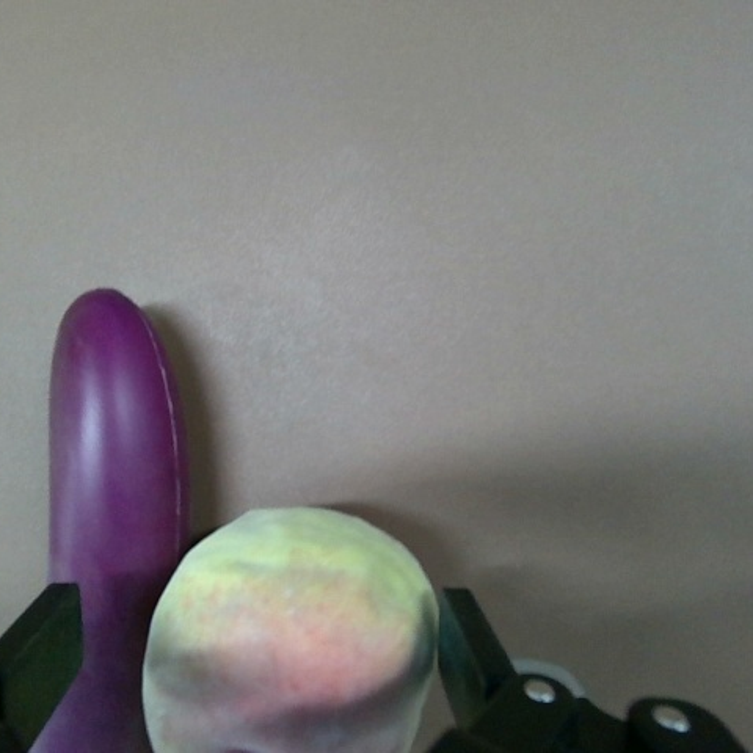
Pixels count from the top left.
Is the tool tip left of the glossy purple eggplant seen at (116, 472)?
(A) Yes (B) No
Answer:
B
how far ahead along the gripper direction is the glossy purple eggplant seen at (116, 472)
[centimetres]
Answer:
0.9cm
